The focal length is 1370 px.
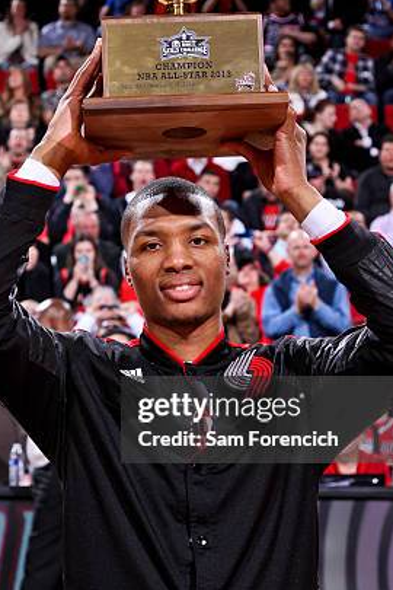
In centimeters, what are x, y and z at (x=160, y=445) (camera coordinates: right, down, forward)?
(-6, 26, 242)

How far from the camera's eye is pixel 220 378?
8.26 ft

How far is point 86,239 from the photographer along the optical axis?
314 inches

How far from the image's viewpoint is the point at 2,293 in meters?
2.35

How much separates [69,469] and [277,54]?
835 centimetres

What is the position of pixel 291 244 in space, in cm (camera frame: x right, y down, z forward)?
(54, -29, 773)

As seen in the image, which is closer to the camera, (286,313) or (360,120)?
(286,313)

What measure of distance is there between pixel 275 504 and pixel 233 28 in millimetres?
884

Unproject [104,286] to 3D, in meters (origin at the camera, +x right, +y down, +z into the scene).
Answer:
(-0.53, -0.05, 7.81)

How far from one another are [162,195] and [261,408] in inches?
16.9

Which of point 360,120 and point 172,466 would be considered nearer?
point 172,466

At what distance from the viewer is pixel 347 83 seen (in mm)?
10659

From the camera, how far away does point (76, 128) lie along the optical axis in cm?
252

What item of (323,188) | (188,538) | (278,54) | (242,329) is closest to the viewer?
(188,538)

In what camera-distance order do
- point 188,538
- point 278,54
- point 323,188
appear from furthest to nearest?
point 278,54
point 323,188
point 188,538

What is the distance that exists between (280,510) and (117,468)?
0.29m

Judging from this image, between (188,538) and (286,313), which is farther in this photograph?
(286,313)

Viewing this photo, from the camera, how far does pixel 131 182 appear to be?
359 inches

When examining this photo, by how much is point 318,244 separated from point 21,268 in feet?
1.72

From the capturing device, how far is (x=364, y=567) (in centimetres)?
573

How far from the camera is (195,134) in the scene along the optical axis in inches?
105

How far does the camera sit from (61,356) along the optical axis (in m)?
2.50

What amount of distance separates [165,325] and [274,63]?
831 centimetres
